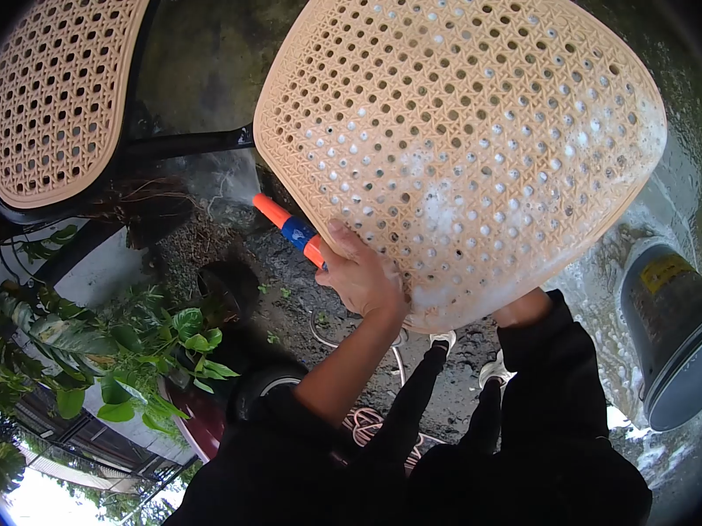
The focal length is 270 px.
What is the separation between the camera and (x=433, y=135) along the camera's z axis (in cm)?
21.6

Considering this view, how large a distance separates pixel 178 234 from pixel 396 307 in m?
1.82

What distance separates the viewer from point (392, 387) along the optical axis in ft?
3.95

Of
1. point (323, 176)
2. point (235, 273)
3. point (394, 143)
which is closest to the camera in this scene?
point (394, 143)

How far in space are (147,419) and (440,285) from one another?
4.258 ft

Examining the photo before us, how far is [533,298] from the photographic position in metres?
0.25

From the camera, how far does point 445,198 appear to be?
0.754 feet

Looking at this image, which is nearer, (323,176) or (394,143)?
(394,143)

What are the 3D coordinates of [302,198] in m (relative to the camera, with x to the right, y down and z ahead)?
(-0.055, -0.073, 0.297)

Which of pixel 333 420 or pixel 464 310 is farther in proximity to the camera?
pixel 464 310

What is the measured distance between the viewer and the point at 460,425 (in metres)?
1.08

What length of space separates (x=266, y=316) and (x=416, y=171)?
4.477 ft

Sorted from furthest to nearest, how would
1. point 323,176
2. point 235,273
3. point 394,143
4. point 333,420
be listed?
1. point 235,273
2. point 323,176
3. point 394,143
4. point 333,420

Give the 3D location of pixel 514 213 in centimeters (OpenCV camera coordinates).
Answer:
(14.1, -4.4, 19.9)

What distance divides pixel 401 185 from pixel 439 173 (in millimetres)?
39

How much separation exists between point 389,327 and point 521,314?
0.15m

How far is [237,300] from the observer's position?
116.1cm

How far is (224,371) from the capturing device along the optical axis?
1022 mm

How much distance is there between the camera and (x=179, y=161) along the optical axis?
92.8 cm

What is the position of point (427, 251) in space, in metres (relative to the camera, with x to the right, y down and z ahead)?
(0.073, -0.011, 0.253)

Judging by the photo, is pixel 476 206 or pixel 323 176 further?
pixel 323 176

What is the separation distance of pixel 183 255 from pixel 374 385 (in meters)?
1.57

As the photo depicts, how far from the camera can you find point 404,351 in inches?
41.33
